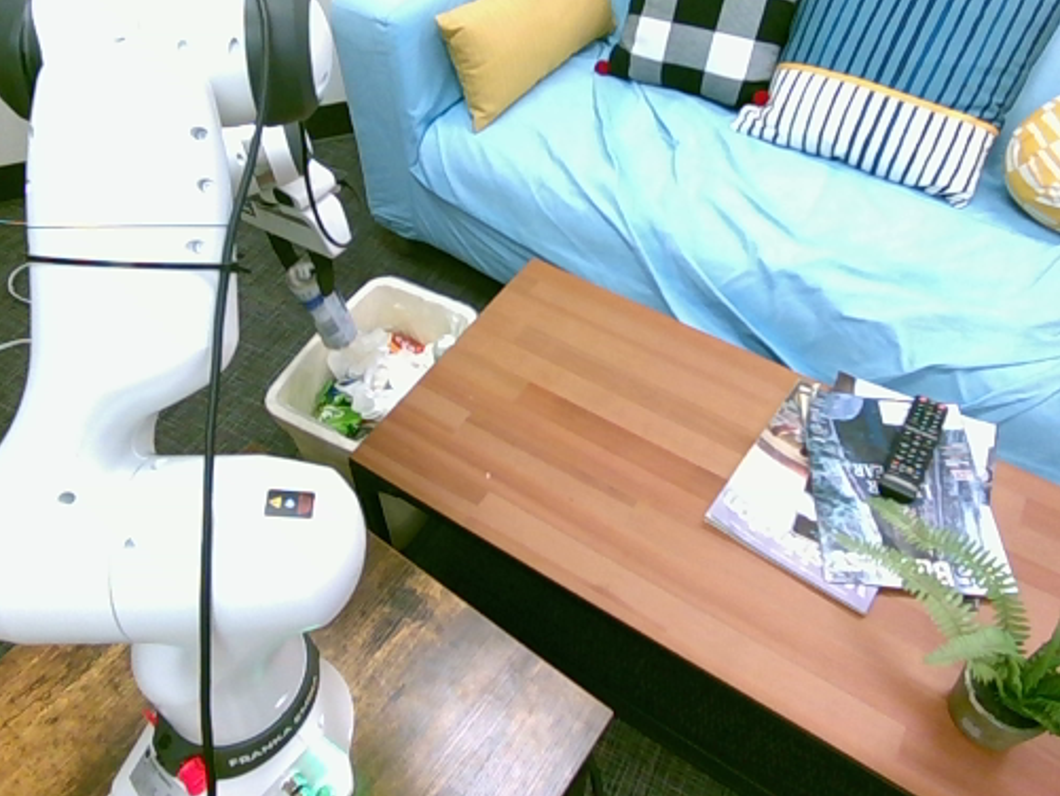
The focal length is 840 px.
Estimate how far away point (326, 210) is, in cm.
104.9
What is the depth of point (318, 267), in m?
1.14
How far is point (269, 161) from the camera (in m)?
0.92
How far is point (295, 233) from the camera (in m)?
1.10
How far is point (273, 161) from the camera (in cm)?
92.4
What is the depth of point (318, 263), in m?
1.14
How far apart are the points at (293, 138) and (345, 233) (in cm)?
18.1
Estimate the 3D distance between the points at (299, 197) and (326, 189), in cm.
3.9
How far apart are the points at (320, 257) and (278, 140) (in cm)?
24.5
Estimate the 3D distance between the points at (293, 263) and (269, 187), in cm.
25.6
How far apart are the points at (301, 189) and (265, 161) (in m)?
0.11
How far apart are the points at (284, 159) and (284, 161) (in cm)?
0.2
